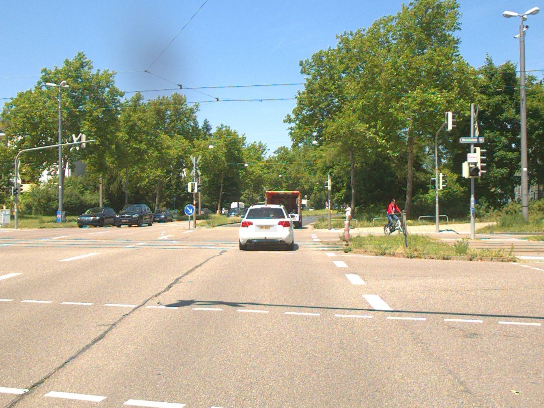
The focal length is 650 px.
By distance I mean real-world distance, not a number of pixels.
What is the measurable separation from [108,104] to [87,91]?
221 cm

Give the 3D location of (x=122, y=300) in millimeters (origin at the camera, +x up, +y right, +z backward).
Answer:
(-1412, -2303, -9959)

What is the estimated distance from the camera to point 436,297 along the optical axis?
9.96 metres

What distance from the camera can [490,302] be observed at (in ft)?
31.1

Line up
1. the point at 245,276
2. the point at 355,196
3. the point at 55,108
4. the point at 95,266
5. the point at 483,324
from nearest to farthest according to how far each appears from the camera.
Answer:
the point at 483,324 → the point at 245,276 → the point at 95,266 → the point at 55,108 → the point at 355,196

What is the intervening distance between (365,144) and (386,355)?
47451mm

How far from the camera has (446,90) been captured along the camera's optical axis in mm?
41556

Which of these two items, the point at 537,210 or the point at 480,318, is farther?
the point at 537,210

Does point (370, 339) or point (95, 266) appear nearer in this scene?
point (370, 339)

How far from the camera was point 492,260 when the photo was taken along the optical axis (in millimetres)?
16107

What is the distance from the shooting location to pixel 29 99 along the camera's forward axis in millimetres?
54308

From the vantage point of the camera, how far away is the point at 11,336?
746 cm

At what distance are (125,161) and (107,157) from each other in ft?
16.8

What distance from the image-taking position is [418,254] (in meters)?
16.9

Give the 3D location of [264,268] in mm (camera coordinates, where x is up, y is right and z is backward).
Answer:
(-1368, -161, -14513)

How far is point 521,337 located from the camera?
23.6 feet

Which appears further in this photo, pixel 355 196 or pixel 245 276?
pixel 355 196

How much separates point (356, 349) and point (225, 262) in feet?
32.0

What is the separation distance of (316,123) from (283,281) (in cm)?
3988

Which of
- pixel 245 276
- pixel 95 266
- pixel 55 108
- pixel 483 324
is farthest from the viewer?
pixel 55 108

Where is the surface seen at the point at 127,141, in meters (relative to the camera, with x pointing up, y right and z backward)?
(6.19, -15.13, -67.76)

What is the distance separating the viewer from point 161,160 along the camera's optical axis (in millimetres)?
78902

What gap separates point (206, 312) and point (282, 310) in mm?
1060
